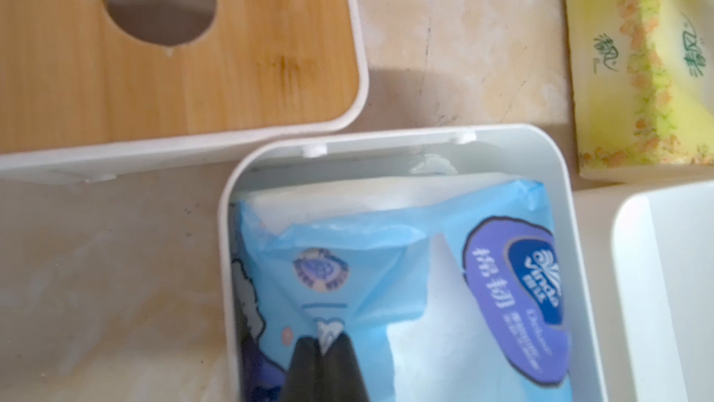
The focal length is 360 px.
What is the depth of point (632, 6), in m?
0.187
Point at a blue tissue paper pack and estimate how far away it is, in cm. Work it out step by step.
Position in the image: (461, 258)
Opposite edges: (243, 336), (563, 325)
Apparent size = sqrt((563 - 243)^2 + (336 - 325)^2) = 320 px
Real size: about 9.6 cm
Distance from the camera = focal length * real size / apparent size = 360 * 9.6 / 320 = 10.8 cm
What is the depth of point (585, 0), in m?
0.213
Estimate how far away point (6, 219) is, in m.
0.129
